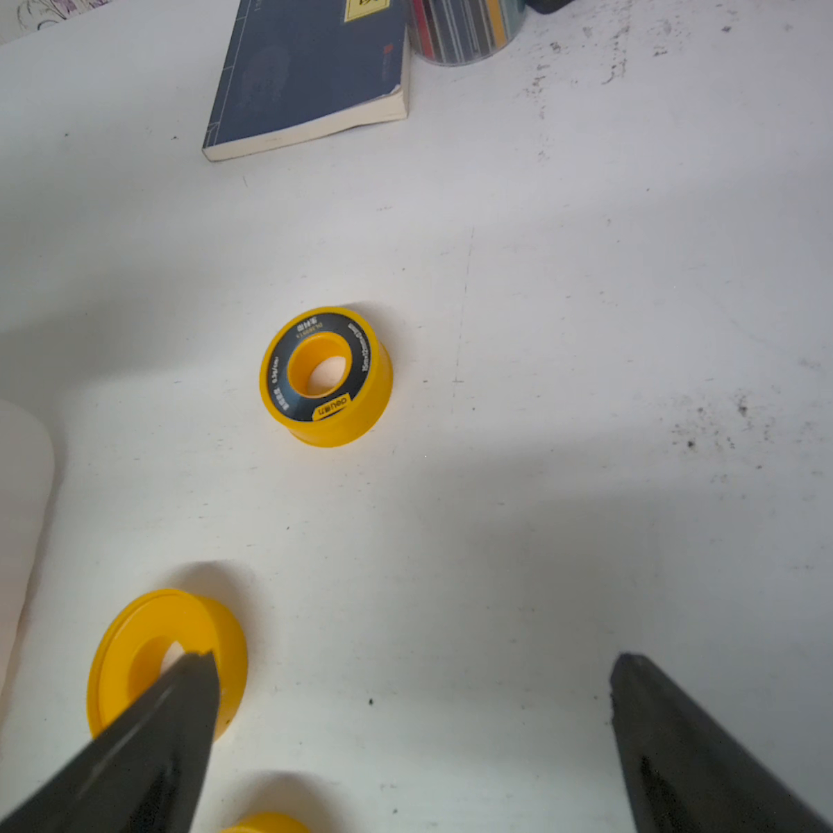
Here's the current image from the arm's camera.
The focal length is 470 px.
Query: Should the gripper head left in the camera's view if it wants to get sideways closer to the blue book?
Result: yes
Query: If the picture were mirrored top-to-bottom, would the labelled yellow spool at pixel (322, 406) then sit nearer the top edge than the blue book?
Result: yes
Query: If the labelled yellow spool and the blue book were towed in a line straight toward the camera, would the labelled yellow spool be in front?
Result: yes
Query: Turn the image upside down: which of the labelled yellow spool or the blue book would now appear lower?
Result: the blue book
